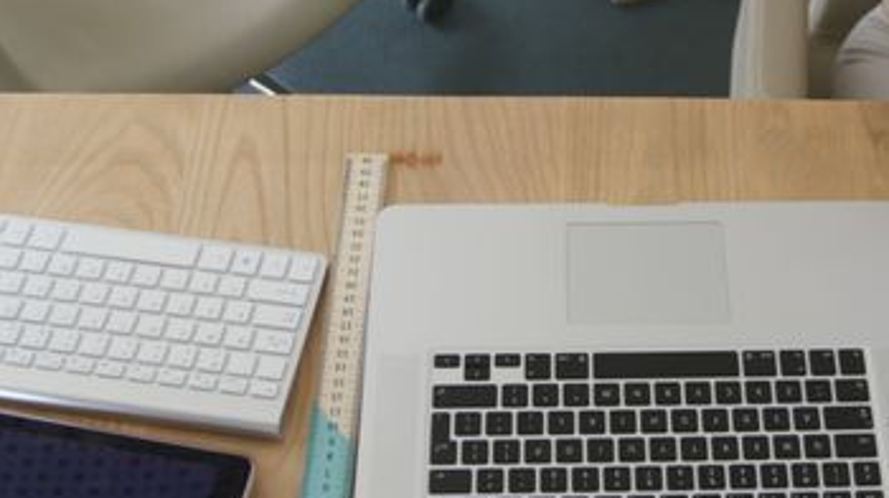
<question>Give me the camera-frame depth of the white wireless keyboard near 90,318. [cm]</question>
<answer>100.0 centimeters.</answer>
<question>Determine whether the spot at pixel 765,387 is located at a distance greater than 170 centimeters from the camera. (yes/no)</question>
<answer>No.</answer>
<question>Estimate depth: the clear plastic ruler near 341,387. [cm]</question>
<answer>98.6 centimeters.</answer>
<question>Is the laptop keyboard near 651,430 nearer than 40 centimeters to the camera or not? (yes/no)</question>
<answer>No.</answer>
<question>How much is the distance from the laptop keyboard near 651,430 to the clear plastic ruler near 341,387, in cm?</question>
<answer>20.0 centimeters.</answer>
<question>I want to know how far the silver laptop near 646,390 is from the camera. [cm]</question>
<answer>97.2 centimeters.</answer>
